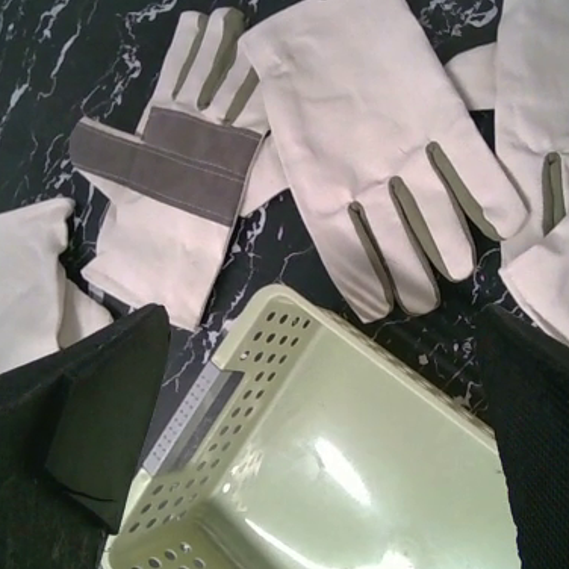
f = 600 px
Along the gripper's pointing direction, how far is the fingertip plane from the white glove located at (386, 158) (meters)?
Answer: 0.236 m
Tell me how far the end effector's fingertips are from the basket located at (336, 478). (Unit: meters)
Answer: 0.286 m
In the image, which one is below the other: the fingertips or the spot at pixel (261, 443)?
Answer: the spot at pixel (261, 443)
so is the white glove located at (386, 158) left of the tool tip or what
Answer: no
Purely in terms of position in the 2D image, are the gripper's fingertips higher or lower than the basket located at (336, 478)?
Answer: higher
